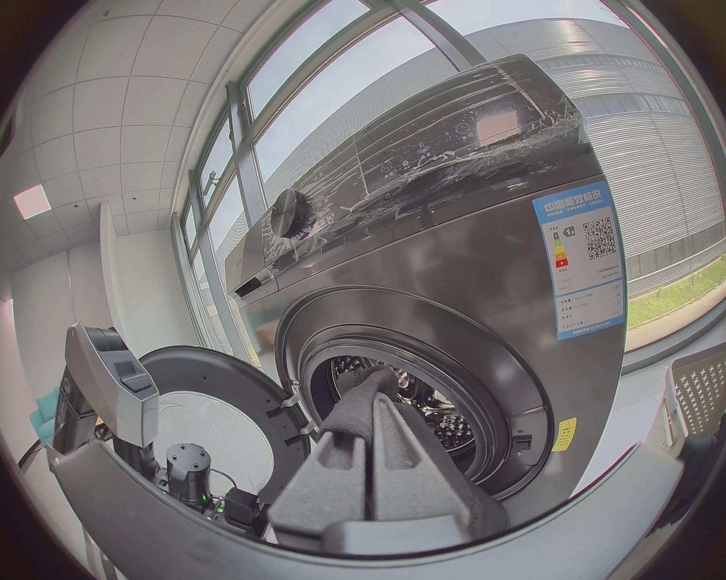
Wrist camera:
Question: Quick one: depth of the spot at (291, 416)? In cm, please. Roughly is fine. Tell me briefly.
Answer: Approximately 34 centimetres.

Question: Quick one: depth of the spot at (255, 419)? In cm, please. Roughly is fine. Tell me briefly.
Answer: Approximately 31 centimetres.

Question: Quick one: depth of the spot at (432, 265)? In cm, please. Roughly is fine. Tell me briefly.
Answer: Approximately 16 centimetres.

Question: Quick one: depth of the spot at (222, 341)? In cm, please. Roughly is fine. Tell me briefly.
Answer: Approximately 262 centimetres.

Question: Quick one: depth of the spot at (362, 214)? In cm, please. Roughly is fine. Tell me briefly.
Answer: Approximately 17 centimetres.

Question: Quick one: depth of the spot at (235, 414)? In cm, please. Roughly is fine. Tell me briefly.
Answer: Approximately 30 centimetres.

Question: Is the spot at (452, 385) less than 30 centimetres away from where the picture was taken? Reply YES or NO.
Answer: YES

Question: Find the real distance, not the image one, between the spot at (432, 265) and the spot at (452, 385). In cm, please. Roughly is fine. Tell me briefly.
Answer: About 13 centimetres.

